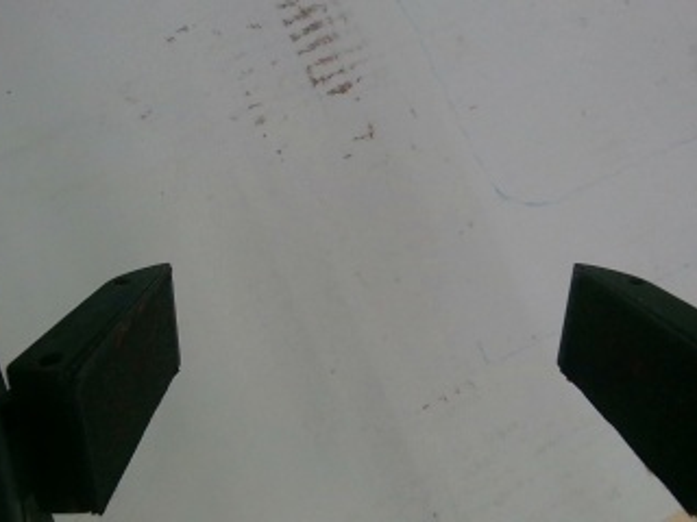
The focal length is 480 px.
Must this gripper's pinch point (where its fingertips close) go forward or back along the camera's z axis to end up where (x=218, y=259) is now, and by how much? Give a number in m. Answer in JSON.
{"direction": "forward", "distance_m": 0.158}

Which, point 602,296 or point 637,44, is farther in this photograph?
point 637,44

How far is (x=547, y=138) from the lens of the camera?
31.1 centimetres

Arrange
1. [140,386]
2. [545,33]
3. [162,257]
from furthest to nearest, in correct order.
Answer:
[545,33], [162,257], [140,386]

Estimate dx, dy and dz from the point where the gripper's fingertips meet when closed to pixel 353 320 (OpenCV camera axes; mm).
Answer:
(0, 28, 164)

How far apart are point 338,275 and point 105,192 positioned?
0.471 ft

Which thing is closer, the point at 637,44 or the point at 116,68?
the point at 116,68

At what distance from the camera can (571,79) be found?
0.320 m

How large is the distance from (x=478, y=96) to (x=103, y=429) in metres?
0.299

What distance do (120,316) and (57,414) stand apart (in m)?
0.017

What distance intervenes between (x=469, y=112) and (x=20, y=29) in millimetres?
280

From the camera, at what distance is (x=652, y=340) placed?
78 mm

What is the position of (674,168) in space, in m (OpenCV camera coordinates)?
(0.214, -0.061, 0.321)

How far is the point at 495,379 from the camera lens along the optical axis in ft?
0.930

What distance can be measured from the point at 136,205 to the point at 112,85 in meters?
0.076

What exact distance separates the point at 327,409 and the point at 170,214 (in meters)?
0.144

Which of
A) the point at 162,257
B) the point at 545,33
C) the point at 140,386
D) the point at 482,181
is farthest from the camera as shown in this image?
the point at 545,33

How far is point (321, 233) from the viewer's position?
0.921 feet

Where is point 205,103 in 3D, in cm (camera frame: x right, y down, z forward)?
(-8.7, -9.6, 28.2)

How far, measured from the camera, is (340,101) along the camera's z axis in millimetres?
294

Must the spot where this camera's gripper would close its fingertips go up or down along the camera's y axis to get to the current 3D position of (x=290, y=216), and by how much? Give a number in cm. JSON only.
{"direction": "up", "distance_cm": 3.3}

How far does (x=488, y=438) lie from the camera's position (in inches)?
10.94

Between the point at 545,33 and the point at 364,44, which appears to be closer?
the point at 364,44

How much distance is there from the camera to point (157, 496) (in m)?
0.248

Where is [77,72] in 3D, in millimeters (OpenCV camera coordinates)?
(-163, -113, 274)

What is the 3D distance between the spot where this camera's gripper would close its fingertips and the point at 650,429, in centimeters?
6.1

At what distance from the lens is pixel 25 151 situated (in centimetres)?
26.4
